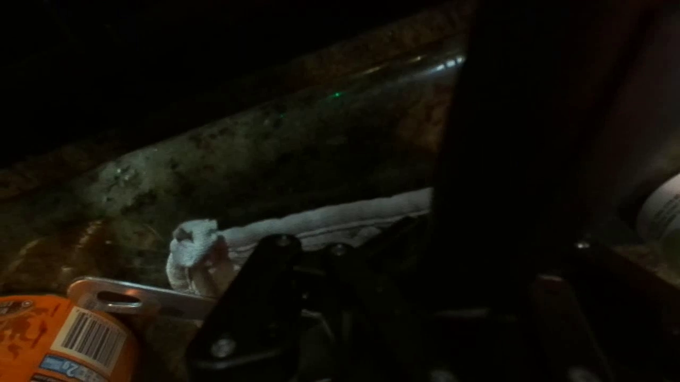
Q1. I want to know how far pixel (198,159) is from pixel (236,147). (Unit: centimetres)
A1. Pixel (236,147) lies at a distance from pixel (198,159) of about 1.7 centimetres.

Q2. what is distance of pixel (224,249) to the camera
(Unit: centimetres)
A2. Pixel (224,249) is at a depth of 17.0 centimetres.

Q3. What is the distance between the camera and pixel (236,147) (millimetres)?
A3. The camera sees pixel (236,147) at a depth of 160 millimetres.

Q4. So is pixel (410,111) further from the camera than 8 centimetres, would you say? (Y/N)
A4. Y

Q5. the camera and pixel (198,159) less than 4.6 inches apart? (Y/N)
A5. N

